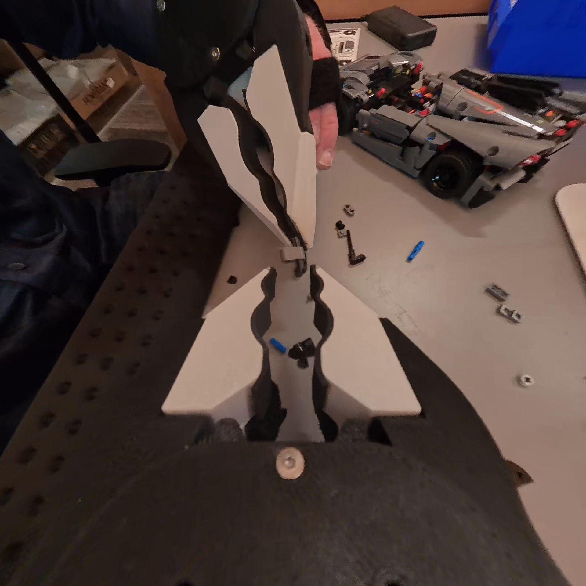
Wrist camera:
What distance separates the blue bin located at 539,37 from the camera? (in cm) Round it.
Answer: 32
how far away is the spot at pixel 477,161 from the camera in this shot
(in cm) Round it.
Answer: 23
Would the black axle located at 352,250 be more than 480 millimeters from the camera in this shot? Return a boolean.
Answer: False
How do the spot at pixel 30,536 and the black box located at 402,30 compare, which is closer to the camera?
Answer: spot at pixel 30,536
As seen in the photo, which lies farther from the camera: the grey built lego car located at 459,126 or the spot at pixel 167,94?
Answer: spot at pixel 167,94
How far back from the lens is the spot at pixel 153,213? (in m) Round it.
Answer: 0.26
